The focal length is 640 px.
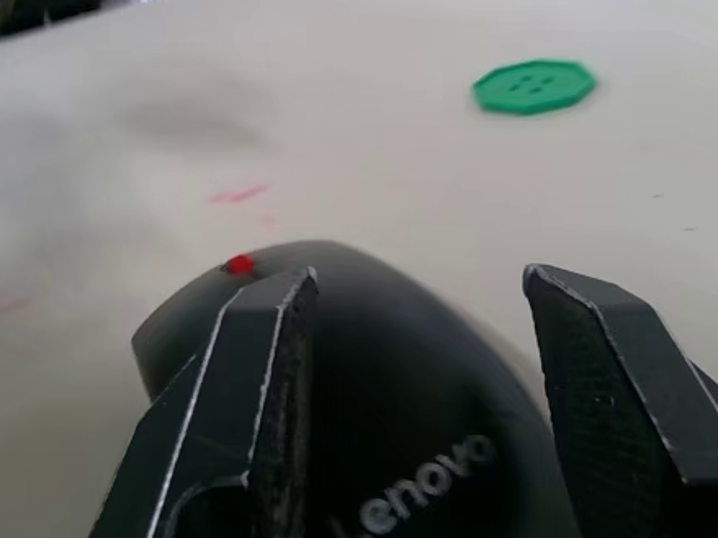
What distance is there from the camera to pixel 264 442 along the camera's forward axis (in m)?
0.062

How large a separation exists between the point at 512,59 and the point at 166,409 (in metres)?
0.265

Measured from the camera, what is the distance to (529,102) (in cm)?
24.1

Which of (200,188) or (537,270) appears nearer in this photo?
(537,270)

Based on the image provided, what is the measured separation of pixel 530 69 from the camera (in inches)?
10.43

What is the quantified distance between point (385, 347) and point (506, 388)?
2.2cm

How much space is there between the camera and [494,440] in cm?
10.1

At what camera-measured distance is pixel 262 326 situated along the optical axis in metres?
0.073

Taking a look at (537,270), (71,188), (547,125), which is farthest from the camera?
(71,188)

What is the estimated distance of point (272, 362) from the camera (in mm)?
68

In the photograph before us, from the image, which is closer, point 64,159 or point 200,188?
point 200,188

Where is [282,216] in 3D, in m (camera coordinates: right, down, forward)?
(-0.026, -0.018, 0.216)

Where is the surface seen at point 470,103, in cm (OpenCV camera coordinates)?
(4.5, -6.7, 25.8)

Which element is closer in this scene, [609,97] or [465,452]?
[465,452]

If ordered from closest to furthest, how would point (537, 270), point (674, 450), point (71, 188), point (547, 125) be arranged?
point (674, 450) → point (537, 270) → point (547, 125) → point (71, 188)

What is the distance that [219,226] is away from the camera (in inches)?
8.65

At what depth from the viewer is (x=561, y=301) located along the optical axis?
84 millimetres

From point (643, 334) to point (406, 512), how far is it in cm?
4.2

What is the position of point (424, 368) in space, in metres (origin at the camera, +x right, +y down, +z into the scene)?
(0.011, 0.017, 0.111)

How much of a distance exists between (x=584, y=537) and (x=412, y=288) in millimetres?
65

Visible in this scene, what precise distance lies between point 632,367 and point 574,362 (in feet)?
0.041

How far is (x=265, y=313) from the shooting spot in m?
0.075

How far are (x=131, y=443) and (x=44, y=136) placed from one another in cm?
32.6
